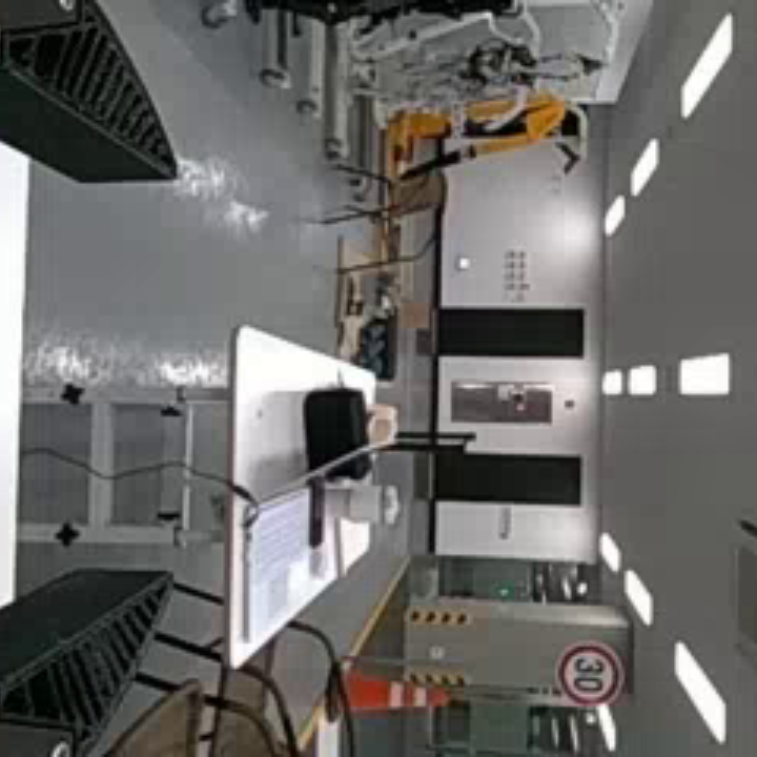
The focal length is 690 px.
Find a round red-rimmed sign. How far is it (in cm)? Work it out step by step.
Pixel: (591, 670)
Edges: (559, 674), (622, 674)
Span in pixels = 622 - 559 = 63 px
True span ≈ 43.3 cm
Distance = focal length * true span / span in pixels = 690 * 43.3 / 63 = 474.2 cm
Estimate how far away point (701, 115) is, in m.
5.428
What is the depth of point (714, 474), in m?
4.976
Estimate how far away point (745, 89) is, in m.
4.495
